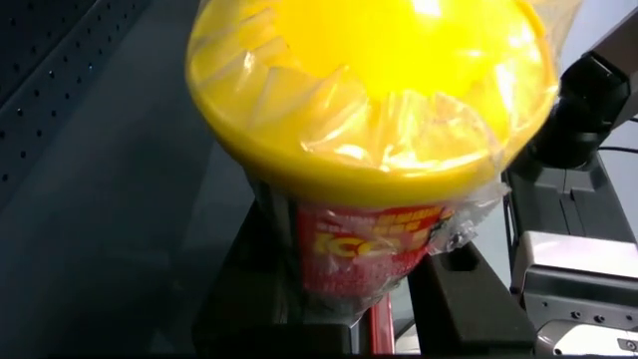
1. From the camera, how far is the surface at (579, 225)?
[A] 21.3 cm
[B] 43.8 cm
[B]
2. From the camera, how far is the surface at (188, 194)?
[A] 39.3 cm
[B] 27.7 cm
[B]
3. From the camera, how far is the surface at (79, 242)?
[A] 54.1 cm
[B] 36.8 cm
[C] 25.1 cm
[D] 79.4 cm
[C]
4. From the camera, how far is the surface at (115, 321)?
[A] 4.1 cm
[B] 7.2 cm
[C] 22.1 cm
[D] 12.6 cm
[C]
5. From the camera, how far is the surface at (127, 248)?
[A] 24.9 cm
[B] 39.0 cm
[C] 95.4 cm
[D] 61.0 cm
[A]
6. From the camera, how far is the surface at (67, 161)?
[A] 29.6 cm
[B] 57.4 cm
[A]
